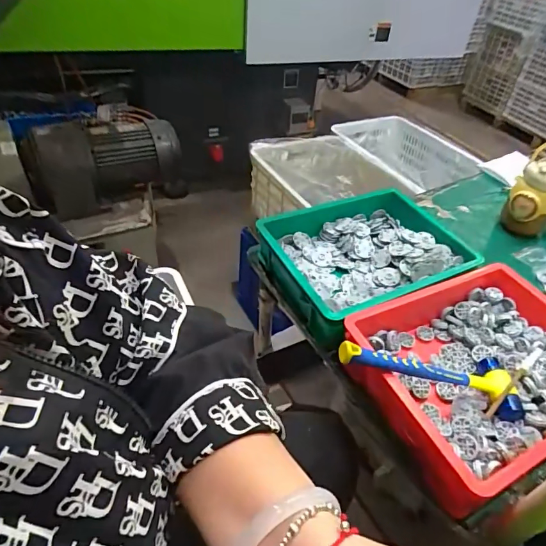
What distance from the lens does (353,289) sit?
71.1 centimetres

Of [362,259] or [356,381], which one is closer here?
[356,381]

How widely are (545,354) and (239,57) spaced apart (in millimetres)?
1717

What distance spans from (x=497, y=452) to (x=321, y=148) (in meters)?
1.071

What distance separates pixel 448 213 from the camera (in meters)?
0.942

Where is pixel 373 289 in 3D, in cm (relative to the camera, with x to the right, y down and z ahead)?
(18.2, 2.9, 71.2)

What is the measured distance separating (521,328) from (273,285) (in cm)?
42.5

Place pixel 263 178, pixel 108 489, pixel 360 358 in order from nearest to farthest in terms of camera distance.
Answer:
pixel 108 489 → pixel 360 358 → pixel 263 178

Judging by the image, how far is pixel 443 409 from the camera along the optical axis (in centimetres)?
56.6

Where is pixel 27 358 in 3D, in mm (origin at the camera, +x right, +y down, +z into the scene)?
(-115, 40, 202)

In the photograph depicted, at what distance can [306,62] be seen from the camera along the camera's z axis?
1815mm

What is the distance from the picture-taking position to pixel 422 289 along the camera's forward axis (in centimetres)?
62.8

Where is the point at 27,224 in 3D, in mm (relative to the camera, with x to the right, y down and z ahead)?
(-141, -29, 243)

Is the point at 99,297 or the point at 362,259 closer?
the point at 99,297

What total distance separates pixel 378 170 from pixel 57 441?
1276 millimetres

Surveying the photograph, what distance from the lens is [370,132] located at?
4.848ft

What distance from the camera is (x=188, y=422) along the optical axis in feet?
0.864

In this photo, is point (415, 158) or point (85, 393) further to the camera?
point (415, 158)

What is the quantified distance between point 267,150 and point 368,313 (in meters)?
0.869

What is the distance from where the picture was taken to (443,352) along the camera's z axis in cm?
63.0

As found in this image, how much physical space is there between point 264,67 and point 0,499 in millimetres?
2000

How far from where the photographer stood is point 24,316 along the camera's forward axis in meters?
0.198

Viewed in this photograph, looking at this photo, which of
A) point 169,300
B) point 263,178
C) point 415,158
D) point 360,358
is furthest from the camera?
point 415,158
